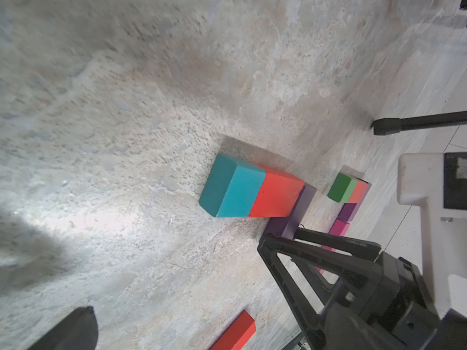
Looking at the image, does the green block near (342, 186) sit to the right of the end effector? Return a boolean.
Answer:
true
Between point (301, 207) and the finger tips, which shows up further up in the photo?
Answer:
point (301, 207)
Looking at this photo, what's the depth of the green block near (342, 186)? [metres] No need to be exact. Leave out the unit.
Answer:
0.28
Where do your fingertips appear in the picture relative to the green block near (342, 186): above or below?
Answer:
below
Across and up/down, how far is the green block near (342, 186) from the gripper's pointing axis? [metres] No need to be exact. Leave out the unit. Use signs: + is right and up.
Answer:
0.14, -0.05
